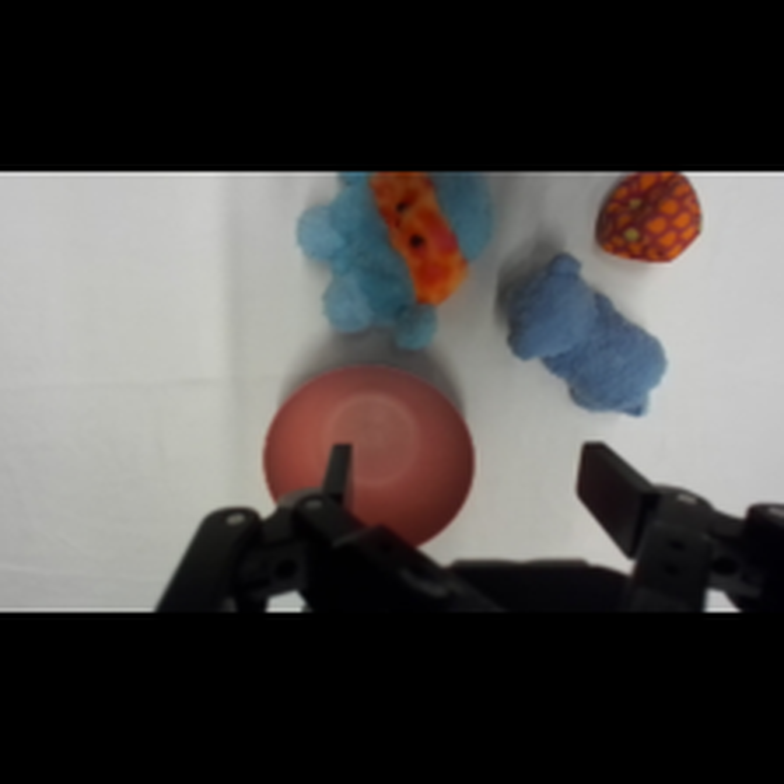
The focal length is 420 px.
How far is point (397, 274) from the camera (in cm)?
29.9
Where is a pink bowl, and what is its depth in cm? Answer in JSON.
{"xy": [411, 446], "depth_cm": 41.1}
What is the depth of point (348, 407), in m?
0.400
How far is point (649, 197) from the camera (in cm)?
31.5
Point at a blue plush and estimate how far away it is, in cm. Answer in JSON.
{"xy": [607, 362], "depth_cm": 34.4}
